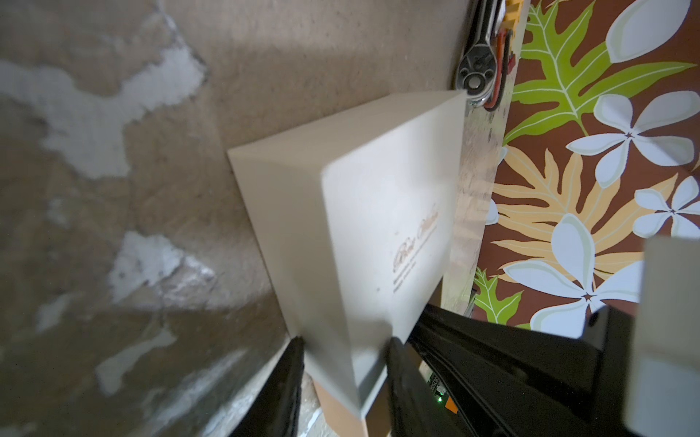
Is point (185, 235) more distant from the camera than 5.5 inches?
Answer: no
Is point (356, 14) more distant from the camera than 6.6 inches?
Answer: no
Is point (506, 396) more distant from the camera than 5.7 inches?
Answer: no
